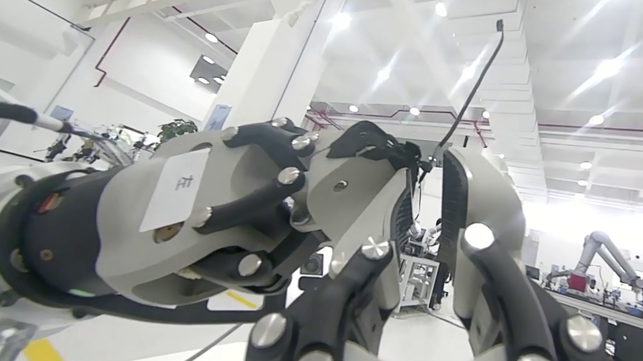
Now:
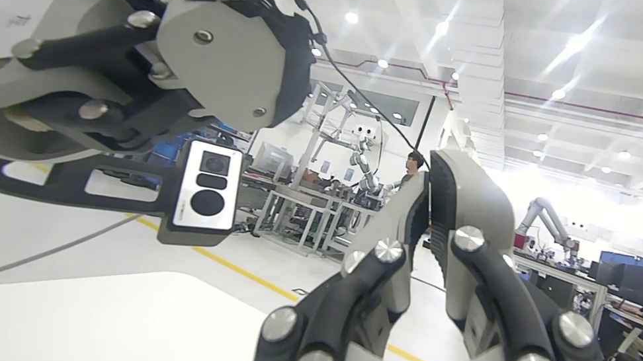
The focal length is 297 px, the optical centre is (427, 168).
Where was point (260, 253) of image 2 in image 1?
hidden
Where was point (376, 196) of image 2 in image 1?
[419, 242]
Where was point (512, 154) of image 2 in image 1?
[555, 186]
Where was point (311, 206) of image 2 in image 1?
hidden
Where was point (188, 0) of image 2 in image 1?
[332, 159]
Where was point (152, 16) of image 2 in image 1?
[297, 172]
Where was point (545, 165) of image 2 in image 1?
[593, 195]
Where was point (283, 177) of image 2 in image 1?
hidden
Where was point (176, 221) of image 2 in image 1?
hidden
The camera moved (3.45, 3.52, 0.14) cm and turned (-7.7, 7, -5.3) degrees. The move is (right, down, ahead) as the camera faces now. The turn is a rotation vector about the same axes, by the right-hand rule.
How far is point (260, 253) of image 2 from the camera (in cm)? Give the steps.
In image 1: hidden, so can't triangulate
Depth by eye ~ 324.4 cm
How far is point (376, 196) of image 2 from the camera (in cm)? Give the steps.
In image 1: (419, 242)
Lens distortion: small
Corrected for the turn = (419, 242) rotated by (7.7, -7, 5.3) degrees = (378, 199)
Parallax in y = 199 - 196 = 3 px, too small to triangulate
Depth by eye ~ 438.2 cm
